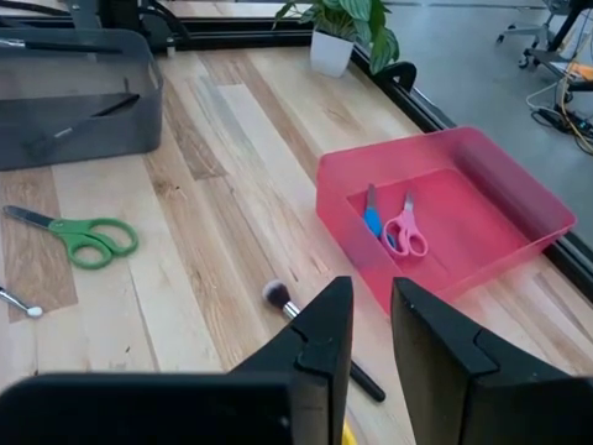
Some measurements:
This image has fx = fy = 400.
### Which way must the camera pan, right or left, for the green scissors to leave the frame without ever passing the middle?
right

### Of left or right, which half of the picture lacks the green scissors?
right

